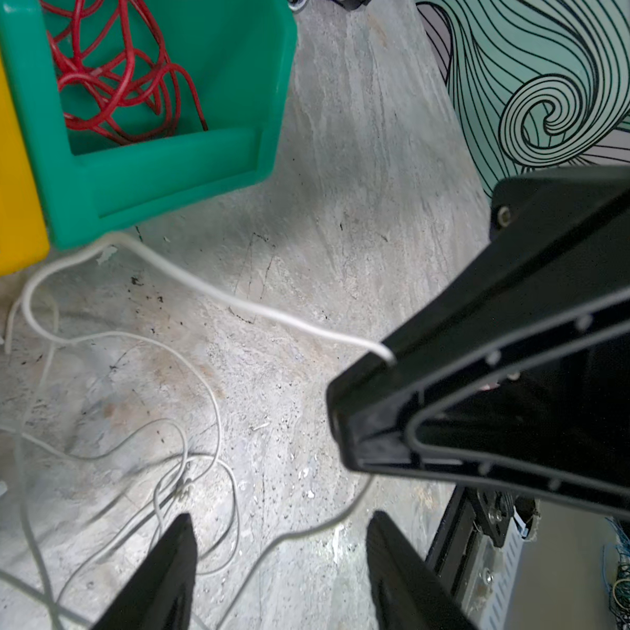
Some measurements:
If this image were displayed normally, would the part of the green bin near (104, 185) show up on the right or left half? left
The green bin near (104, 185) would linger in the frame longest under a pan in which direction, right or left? left
